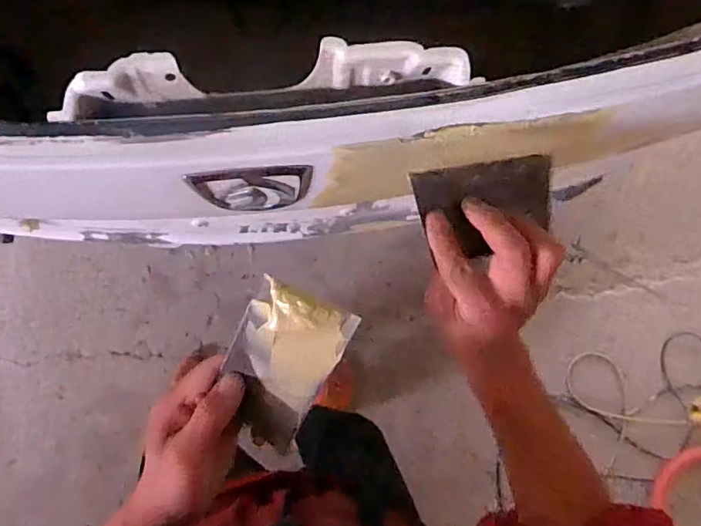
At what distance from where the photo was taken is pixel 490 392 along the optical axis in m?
0.460

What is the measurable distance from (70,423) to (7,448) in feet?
0.633

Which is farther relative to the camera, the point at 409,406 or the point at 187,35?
the point at 409,406

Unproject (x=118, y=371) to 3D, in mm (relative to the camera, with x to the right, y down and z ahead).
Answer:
(-723, 337, 1571)

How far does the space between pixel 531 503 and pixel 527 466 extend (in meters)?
0.030

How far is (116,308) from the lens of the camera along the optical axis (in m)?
1.564

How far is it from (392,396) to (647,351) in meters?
0.815

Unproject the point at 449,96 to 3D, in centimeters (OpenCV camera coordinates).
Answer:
(7.5, -12.6, 40.3)

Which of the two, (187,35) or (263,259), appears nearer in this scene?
(187,35)

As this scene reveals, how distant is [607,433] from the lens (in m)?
1.715

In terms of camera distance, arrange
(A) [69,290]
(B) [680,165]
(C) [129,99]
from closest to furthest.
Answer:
(C) [129,99] → (A) [69,290] → (B) [680,165]

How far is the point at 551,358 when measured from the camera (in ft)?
5.959

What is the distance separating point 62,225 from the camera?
813 mm

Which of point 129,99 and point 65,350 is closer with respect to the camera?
point 129,99

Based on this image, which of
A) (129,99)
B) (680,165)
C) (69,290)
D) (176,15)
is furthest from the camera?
(680,165)

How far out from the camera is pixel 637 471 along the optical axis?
65.34 inches

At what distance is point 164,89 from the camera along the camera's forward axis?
15.21 inches

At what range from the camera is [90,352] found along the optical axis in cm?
156.7

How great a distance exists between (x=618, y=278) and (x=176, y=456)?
1662mm

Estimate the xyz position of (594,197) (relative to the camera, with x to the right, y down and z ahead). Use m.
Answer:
(0.770, -0.207, 1.714)

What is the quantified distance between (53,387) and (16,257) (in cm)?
42.1

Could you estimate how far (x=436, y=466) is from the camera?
156.0 cm

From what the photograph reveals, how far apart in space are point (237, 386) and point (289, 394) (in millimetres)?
39
